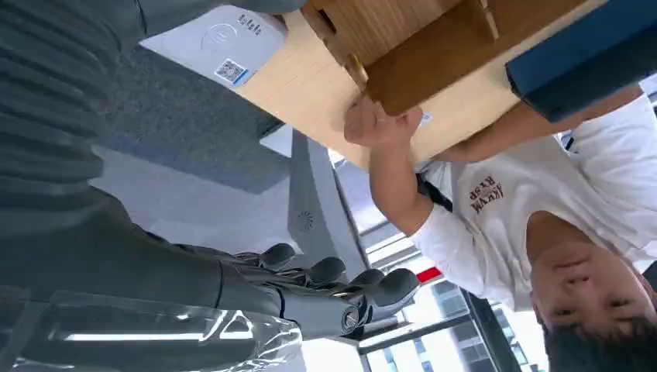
Q1. Of the two, point (342,84) and the box at pixel (434,46), which one is farther back?
A1. point (342,84)

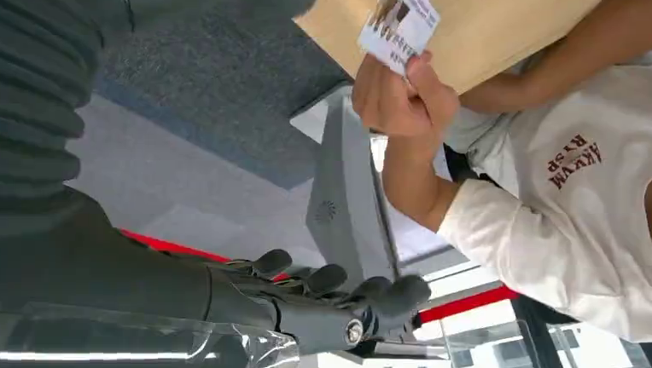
Q2. Of the two, point (542,272) and point (452,16), which one is farther back?
A2. point (542,272)

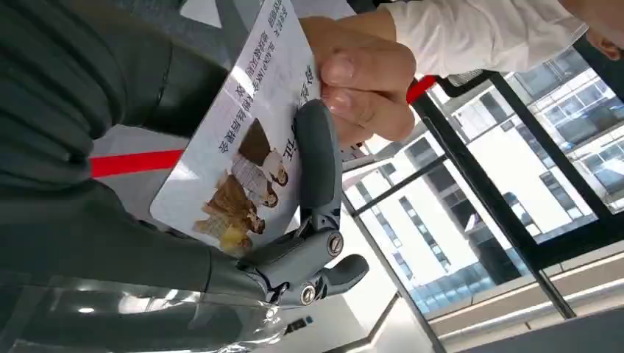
Q3. Of the two, point (316,325) and point (518,240), which one is farther back?
A3. point (316,325)

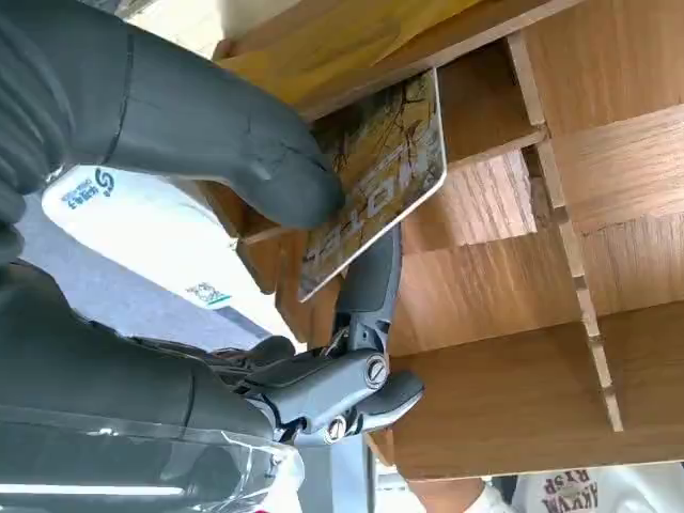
Q4. Of the two, point (626,491) and point (460,224), which one is farther back?
A4. point (626,491)

